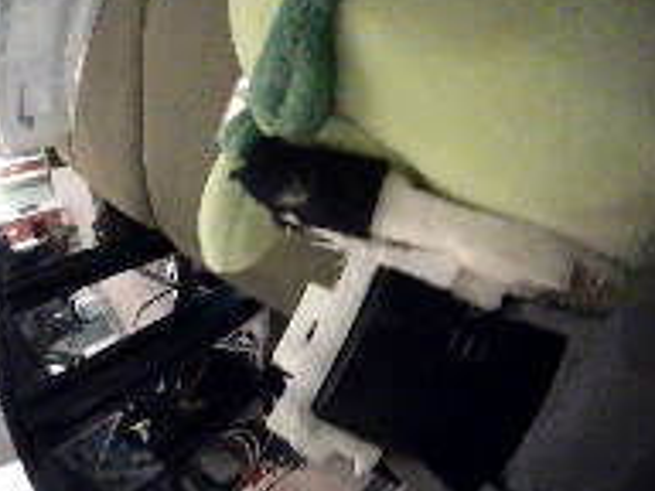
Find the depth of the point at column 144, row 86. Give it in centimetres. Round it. Approx. 20 cm.
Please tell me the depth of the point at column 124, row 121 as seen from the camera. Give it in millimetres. Approx. 242 mm.
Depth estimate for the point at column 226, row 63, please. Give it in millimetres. Approx. 136 mm.
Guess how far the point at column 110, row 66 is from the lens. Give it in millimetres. Approx. 225 mm.
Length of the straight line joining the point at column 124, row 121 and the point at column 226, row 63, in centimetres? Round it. Approx. 22 cm.
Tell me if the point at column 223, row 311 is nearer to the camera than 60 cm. Yes.
